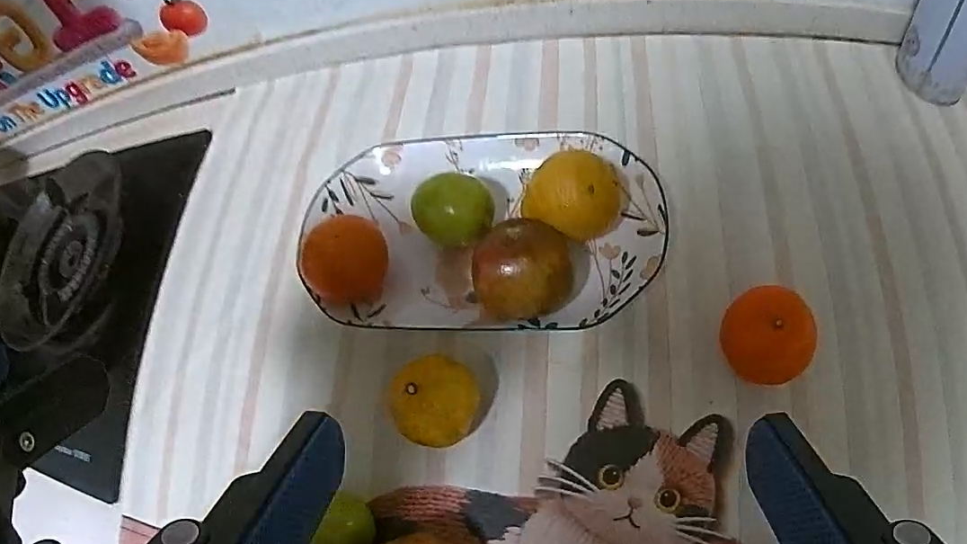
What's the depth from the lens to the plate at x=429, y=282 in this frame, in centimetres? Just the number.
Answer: 39.9
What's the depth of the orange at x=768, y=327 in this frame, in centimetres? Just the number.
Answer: 31.3
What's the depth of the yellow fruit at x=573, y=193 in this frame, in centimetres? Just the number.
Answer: 34.8
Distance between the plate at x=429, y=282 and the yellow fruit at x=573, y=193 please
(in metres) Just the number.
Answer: 0.128
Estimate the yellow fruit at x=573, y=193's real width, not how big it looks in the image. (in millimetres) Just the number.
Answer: 62
